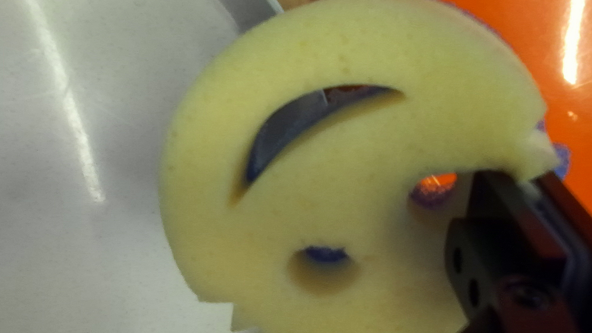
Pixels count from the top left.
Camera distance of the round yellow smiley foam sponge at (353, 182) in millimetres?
About 151 mm
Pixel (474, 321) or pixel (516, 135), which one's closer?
Pixel (474, 321)
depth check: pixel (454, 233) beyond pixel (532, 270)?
Yes
